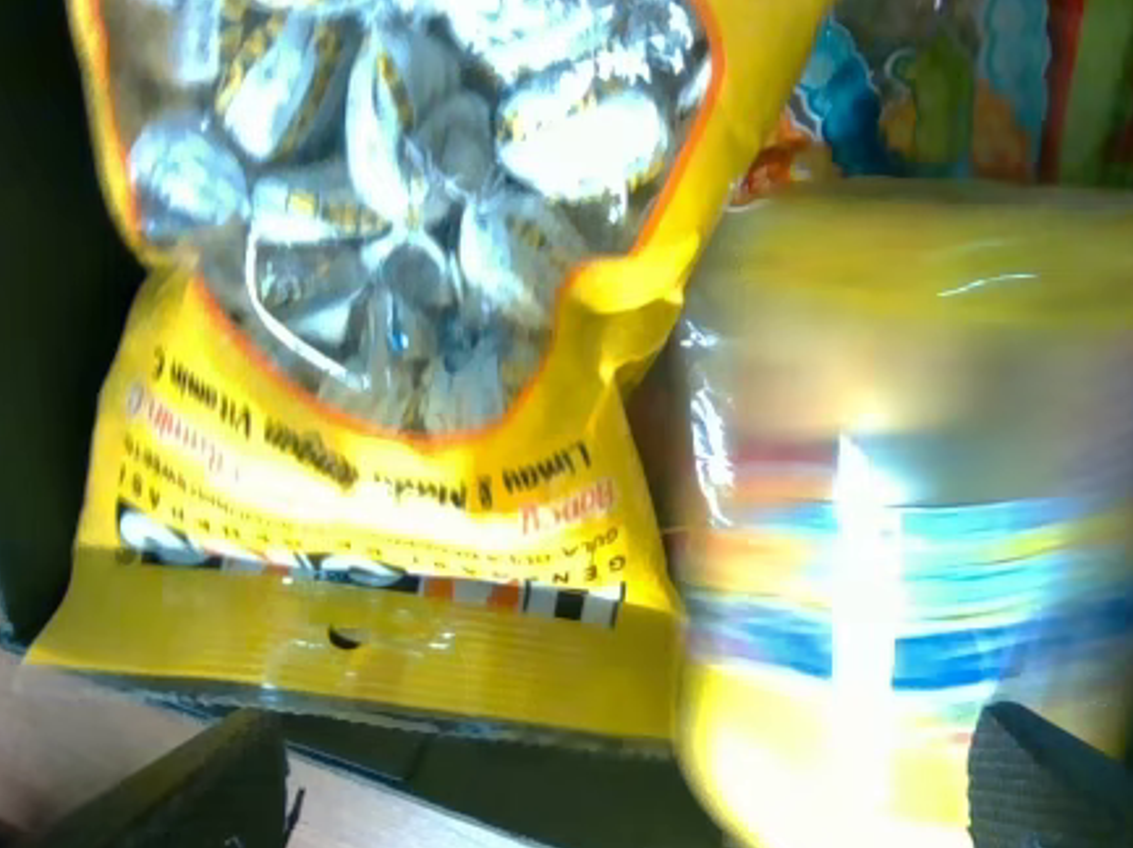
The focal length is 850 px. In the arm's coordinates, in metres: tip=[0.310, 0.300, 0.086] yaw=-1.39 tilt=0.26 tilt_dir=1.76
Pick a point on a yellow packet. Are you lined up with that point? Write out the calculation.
Yellow packet: pixel (404, 527)
Going straight down, the gripper lands at: (688, 567)
Gap right in the picture: about -0.042 m
Gap up in the picture: about 0.008 m
Picture right, in the arm's axes = (cos(yaw), sin(yaw)) = (cos(-1.39), sin(-1.39)) = (0.180, -0.984)
Picture up, in the arm's axes = (-sin(yaw), cos(yaw)) = (0.984, 0.180)
Move = gap right * picture right + gap up * picture up = -0.042 * (0.180, -0.984) + 0.008 * (0.984, 0.180) = (0.000, 0.043) m
Goal = tip + move = (0.310, 0.300) + (0.000, 0.043) = (0.310, 0.343) m
Distance to move = sqrt(0.000^2 + 0.043^2) = 0.043 m
Lined up (within 0.02 m)? 0.043 >= 0.02, so no
